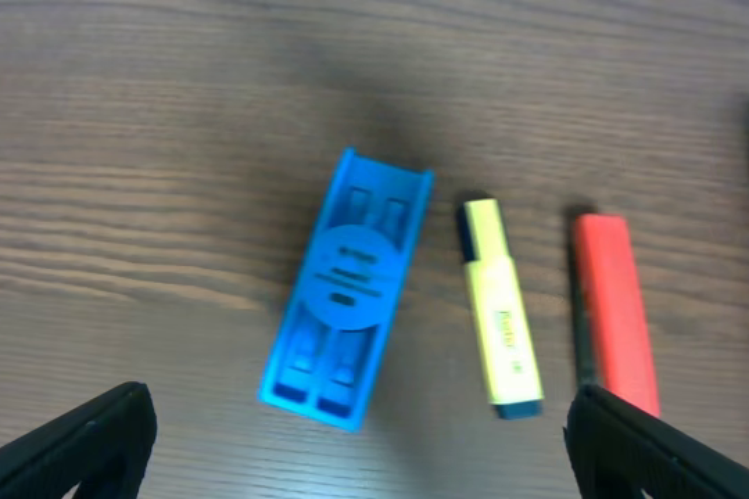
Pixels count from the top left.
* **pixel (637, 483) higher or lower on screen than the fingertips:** Lower.
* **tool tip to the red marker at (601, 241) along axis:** 0.137 m.
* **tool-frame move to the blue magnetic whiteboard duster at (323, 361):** Left: 0.017 m, down: 0.080 m, forward: 0.112 m.
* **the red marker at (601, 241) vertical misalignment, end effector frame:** Down: 0.025 m.
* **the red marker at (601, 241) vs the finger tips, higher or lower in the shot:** Higher.
